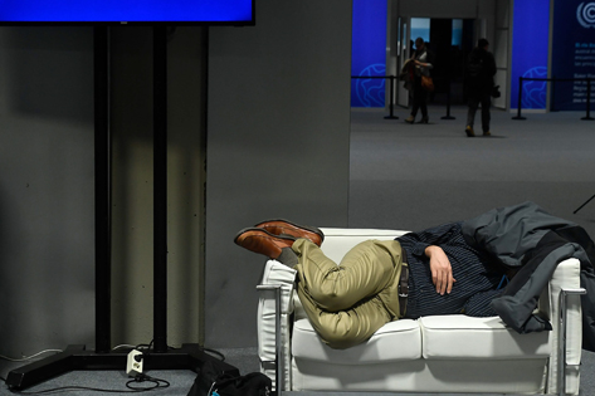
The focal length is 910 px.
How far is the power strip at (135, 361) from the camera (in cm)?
404.3
